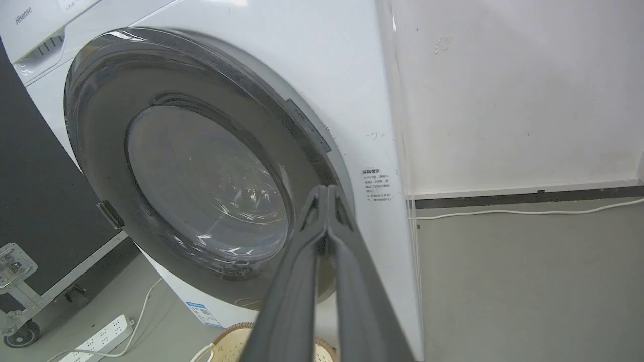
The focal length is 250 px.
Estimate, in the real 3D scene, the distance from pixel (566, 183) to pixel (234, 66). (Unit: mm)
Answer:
987 millimetres
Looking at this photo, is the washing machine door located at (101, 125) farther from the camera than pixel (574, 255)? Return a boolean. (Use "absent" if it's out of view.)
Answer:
False
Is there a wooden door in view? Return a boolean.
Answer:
False
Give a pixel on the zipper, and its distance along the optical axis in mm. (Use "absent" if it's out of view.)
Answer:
absent
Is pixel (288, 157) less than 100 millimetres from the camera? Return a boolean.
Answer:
False
